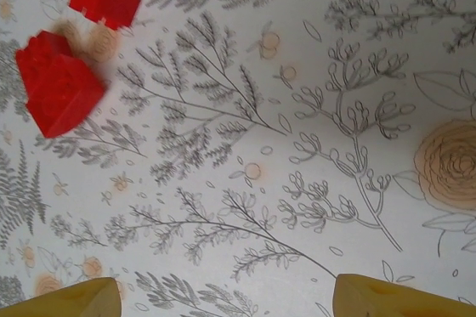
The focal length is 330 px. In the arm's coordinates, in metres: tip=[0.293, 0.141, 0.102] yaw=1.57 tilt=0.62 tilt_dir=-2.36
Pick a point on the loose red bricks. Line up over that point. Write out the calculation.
Loose red bricks: pixel (59, 80)
Spot straight below the gripper: (301, 230)
Gap right in the image ≈ -0.148 m
Gap up in the image ≈ 0.091 m
Image right, in the arm's axes = (cos(yaw), sin(yaw)) = (cos(1.57), sin(1.57)) = (0.001, 1.000)
Image up, in the arm's axes = (-sin(yaw), cos(yaw)) = (-1.000, 0.001)
Move = gap right × image right + gap up × image up = -0.148 × (0.001, 1.000) + 0.091 × (-1.000, 0.001) = (-0.091, -0.148) m
Goal = tip + move = (0.293, 0.141) + (-0.091, -0.148) = (0.202, -0.007) m
Length of the move = √((-0.091)² + (-0.148)²) = 0.174 m
Already lined up (within 0.02 m)? 0.174 ≥ 0.02, so no
